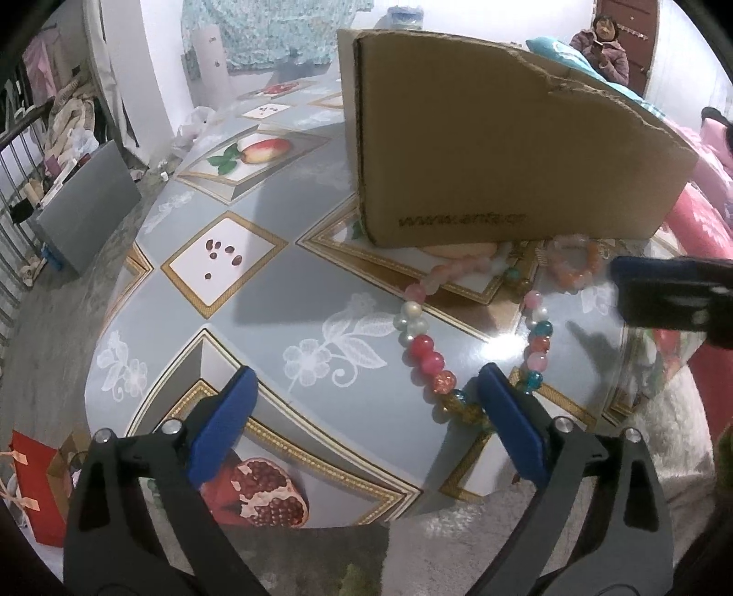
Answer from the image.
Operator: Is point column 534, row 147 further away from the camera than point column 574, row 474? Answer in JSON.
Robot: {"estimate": true}
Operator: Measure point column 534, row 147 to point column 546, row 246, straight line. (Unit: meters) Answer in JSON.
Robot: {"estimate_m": 0.079}
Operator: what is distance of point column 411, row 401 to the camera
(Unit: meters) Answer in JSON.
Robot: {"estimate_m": 0.111}
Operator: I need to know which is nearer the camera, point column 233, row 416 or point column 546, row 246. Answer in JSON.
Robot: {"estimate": "point column 233, row 416"}
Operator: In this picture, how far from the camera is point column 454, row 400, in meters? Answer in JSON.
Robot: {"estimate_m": 0.107}
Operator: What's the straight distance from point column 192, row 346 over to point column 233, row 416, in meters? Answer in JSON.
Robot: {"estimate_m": 0.060}
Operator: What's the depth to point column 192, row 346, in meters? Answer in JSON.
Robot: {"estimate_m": 0.124}
